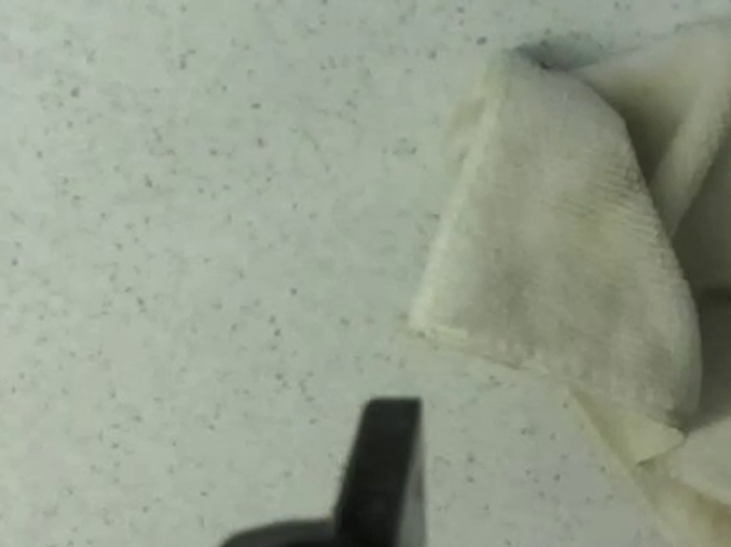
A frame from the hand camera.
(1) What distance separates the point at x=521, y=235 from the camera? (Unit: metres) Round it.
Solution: 0.31m
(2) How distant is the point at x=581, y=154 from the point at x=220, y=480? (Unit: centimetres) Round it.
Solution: 16cm
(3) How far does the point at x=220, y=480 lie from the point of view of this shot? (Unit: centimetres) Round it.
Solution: 40cm
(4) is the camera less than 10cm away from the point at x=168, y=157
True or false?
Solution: false
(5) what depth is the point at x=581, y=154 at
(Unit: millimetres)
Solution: 305mm
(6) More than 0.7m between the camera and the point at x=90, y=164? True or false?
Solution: false
